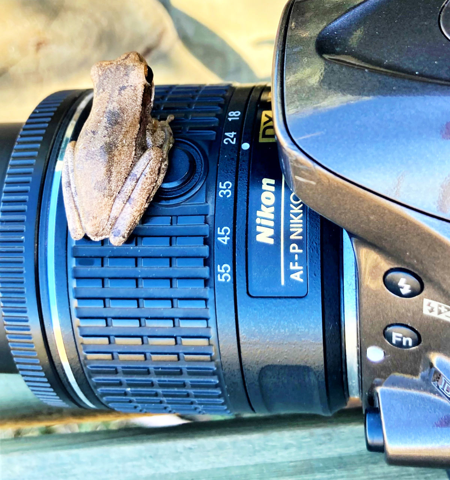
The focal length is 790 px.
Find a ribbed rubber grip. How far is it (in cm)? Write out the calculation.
Position in the image: (156, 289)
Endpoints: (137, 409), (190, 87)
Size in pixels = √((190 - 137)² + (409 - 87)²) = 326 px
Real size ≈ 6.4 cm
Depth = focal length × real size / size in pixels = 790 × 6.4 / 326 = 15.5 cm
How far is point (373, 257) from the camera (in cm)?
13.2
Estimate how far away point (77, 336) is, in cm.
15.8
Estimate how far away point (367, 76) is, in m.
0.129
